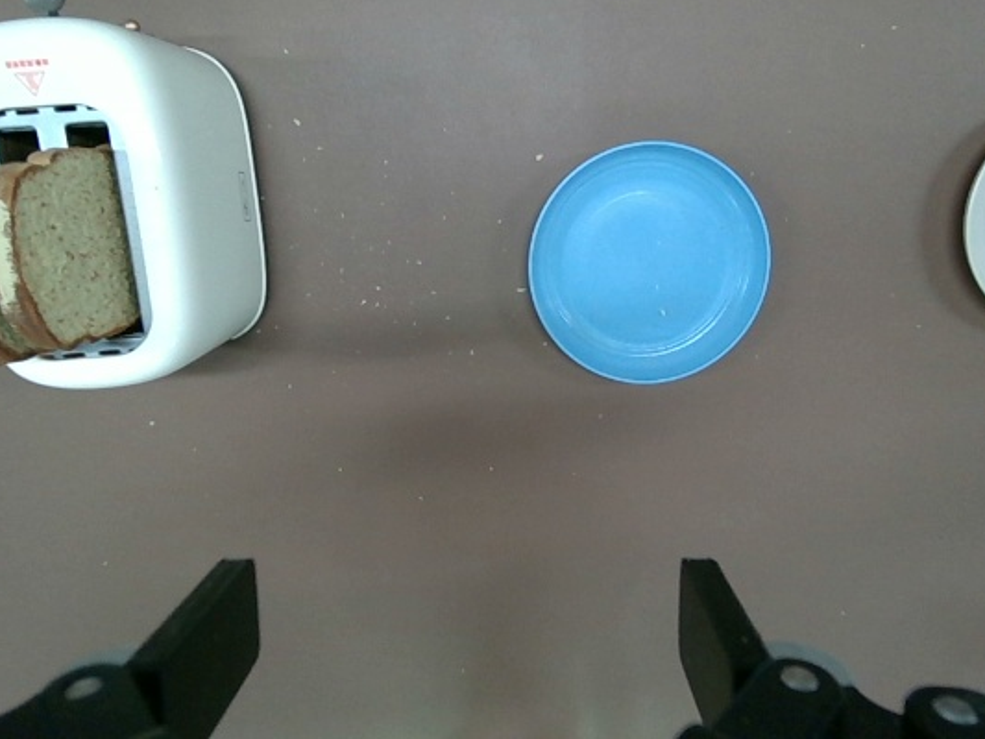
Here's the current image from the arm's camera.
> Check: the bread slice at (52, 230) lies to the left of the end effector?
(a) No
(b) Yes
b
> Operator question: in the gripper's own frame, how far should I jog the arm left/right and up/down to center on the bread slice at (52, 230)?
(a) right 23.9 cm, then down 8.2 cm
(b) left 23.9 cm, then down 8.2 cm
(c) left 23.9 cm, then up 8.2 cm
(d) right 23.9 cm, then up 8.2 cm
c
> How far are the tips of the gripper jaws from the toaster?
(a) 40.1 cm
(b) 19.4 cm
a
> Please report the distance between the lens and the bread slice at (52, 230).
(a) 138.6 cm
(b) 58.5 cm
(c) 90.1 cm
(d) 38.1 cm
d
